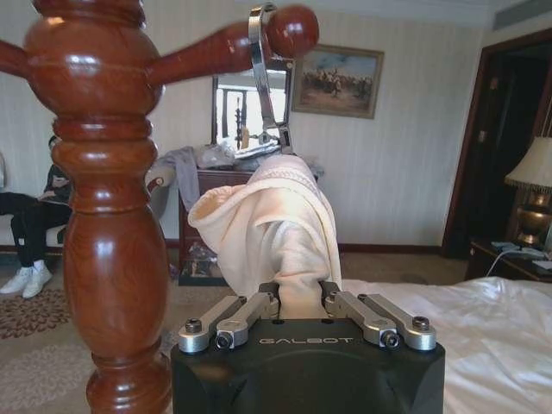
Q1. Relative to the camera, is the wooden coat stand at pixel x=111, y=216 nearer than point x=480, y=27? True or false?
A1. true

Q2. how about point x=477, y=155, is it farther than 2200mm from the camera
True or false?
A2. true

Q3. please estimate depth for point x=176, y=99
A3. around 306.9cm

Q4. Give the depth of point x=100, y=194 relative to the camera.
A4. around 24.7cm

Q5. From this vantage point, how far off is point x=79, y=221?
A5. around 25.7cm

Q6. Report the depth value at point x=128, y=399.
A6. around 29.0cm

